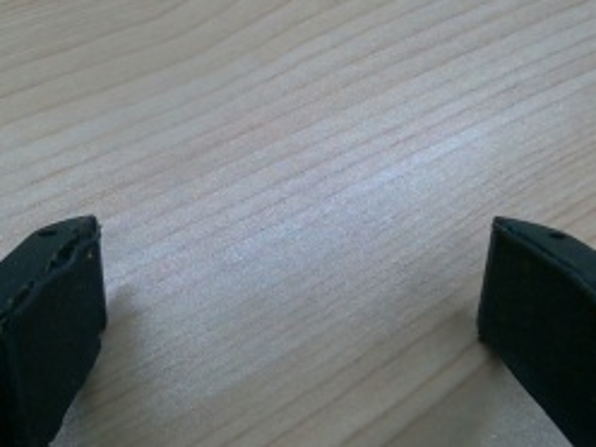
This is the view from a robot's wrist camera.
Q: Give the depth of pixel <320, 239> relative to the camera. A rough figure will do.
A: 0.11 m
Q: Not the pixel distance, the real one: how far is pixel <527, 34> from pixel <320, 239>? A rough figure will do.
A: 0.09 m
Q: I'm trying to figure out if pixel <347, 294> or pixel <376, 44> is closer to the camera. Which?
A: pixel <347, 294>
